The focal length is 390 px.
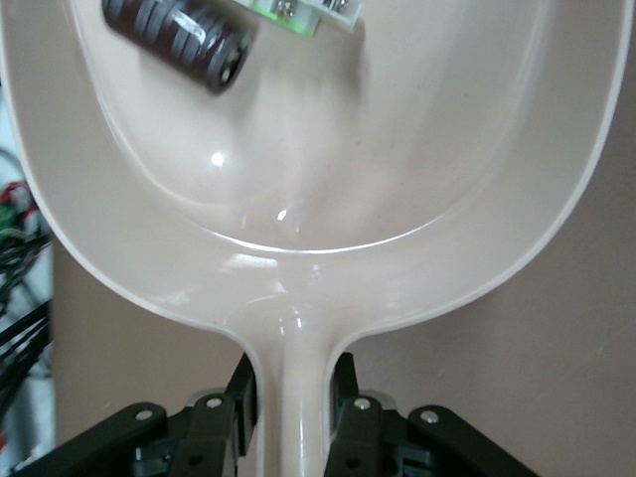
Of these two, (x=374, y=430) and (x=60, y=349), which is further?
(x=60, y=349)

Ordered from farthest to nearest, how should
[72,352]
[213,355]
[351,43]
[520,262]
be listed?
[72,352], [213,355], [351,43], [520,262]

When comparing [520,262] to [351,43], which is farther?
[351,43]

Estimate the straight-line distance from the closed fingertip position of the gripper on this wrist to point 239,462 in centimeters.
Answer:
13.3

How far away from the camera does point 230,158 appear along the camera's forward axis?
182 millimetres

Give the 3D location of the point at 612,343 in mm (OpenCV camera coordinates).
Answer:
(221, 76, 290)

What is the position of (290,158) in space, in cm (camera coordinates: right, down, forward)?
(-1.4, -4.0, 18.1)

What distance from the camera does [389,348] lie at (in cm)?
32.2

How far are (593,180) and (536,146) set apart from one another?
165mm

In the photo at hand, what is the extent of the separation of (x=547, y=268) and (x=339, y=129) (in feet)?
0.70

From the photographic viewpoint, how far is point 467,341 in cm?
30.9

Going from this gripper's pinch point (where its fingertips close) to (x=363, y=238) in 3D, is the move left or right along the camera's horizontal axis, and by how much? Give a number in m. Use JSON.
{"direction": "right", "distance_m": 0.030}

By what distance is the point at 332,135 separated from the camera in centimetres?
17.7

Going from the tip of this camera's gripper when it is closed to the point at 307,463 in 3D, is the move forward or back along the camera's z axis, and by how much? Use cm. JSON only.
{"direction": "back", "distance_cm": 3.6}

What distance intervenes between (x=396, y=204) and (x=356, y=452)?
0.381 ft

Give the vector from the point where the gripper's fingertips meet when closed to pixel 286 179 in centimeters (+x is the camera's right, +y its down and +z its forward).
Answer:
(-0.6, -9.2, 1.9)

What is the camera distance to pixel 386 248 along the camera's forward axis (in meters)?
0.18

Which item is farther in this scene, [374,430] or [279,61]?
[279,61]

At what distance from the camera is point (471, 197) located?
173 millimetres

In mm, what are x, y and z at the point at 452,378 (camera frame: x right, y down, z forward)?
(108, 111, 315)

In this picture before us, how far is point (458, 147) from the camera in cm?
17.1

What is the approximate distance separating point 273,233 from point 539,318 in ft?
0.76

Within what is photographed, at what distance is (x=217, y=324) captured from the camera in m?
0.15

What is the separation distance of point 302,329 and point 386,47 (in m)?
0.12

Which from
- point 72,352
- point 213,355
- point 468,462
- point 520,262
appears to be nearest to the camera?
point 468,462

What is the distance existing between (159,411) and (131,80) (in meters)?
0.14

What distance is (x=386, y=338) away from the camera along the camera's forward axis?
1.054 feet
